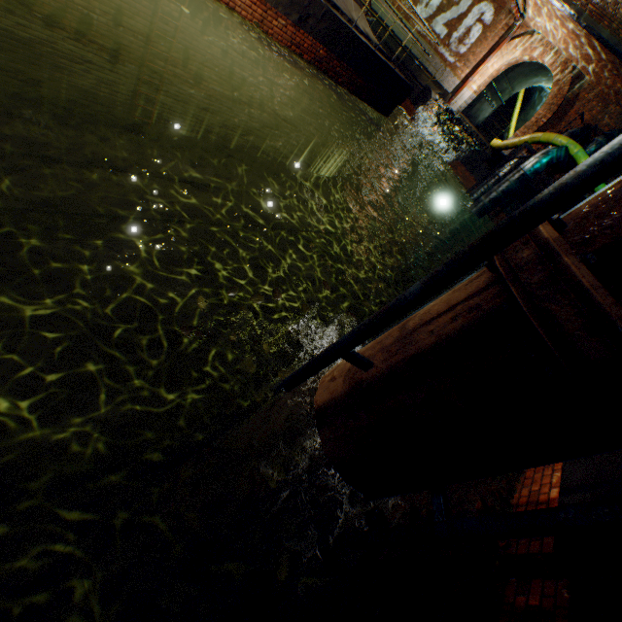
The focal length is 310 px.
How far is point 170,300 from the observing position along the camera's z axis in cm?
684

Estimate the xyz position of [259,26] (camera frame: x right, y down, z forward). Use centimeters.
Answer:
(-118, -659, 721)

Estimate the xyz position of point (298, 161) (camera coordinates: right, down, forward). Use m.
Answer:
(-0.46, -5.61, 11.70)

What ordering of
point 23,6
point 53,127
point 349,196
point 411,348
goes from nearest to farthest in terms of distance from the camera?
1. point 411,348
2. point 23,6
3. point 53,127
4. point 349,196

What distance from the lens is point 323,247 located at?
1180 cm

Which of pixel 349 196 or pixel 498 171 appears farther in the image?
pixel 349 196

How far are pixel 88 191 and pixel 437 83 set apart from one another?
18.4 m

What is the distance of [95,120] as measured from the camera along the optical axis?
705 centimetres

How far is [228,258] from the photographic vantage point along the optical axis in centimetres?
858

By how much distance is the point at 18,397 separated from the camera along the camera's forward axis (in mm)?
4500

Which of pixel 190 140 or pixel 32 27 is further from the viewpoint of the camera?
pixel 190 140

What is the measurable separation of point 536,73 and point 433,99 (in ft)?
23.4

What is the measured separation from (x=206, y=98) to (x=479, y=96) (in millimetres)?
17222

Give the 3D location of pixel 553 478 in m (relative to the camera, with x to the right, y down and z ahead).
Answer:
(2.49, 1.72, 3.20)

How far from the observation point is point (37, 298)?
5.33 m

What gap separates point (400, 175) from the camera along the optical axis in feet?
55.7

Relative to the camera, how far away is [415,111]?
1582 cm

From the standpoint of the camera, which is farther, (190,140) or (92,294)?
(190,140)

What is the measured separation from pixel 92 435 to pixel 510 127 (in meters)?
29.4

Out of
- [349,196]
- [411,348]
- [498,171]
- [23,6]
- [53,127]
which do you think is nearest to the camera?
[411,348]

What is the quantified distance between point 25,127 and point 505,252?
878cm

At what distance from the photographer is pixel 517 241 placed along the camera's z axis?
4.23ft

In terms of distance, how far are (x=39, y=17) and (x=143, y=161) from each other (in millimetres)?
2778
